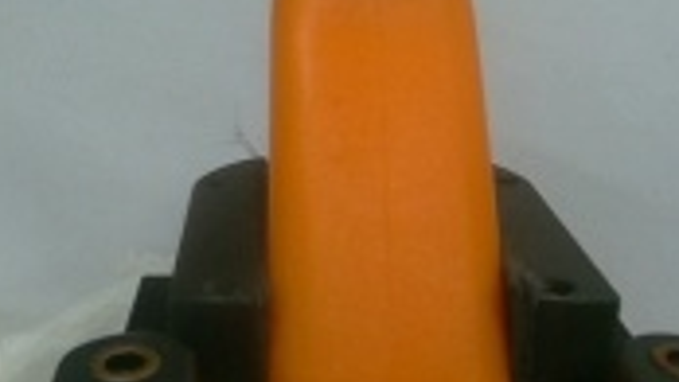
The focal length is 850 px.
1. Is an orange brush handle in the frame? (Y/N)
Y.
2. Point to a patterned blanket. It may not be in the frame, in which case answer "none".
none
